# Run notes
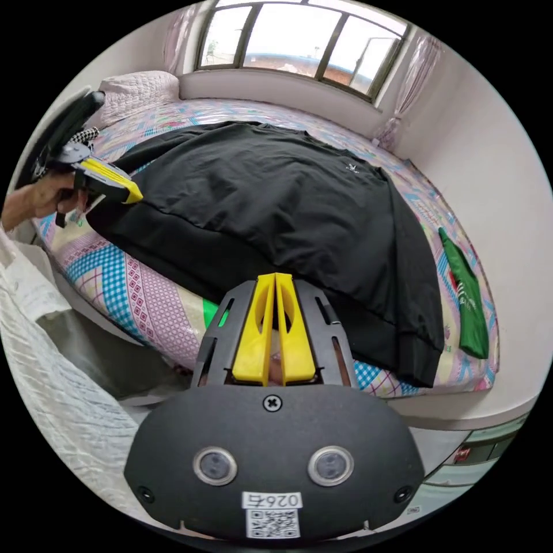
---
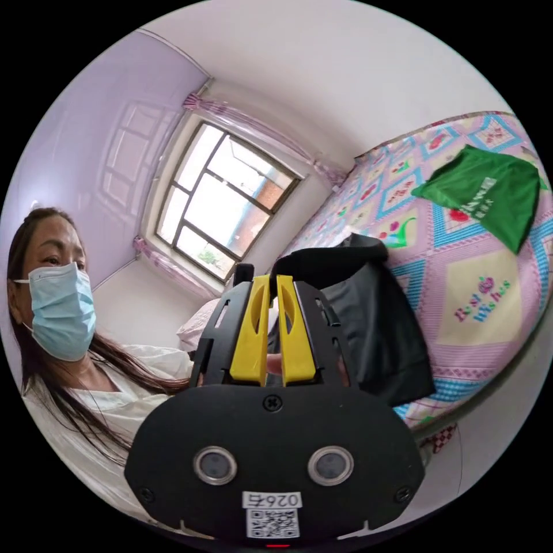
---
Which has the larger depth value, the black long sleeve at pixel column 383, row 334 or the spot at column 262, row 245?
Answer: spot at column 262, row 245
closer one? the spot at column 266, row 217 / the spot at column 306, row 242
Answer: spot at column 306, row 242
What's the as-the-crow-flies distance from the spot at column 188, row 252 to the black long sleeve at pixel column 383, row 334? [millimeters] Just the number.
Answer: 4347
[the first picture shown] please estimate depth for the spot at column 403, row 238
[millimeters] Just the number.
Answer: 354
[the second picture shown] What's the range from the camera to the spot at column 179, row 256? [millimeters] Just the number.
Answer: 3715
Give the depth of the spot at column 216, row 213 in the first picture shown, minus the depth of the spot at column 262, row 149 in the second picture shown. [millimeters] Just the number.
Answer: -2224
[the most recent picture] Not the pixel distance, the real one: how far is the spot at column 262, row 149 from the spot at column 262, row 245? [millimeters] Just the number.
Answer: 1948
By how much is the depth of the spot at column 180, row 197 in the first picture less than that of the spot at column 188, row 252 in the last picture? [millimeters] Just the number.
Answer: 3494
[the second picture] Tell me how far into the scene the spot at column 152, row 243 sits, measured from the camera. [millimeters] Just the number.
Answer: 3325
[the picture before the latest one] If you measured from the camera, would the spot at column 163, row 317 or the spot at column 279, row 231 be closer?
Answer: spot at column 163, row 317
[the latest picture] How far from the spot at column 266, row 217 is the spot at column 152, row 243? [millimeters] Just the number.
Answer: 2992
